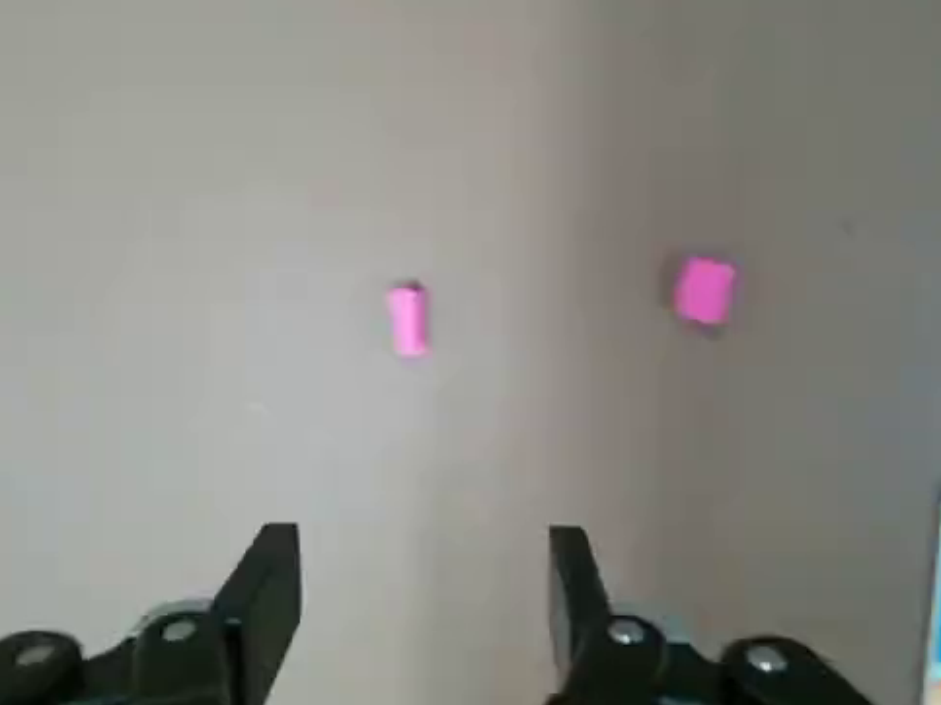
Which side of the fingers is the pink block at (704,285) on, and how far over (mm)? The lateral move that lines the hand up with the pink block at (704,285) is 131 millimetres to the right.
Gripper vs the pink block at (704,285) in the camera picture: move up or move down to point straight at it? Seen from the hand camera, aiming at the pink block at (704,285) calls for a shift up.
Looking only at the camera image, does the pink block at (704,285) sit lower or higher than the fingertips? The pink block at (704,285) is higher in the camera image.
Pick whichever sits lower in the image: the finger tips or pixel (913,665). In the image, pixel (913,665) appears lower than the finger tips.
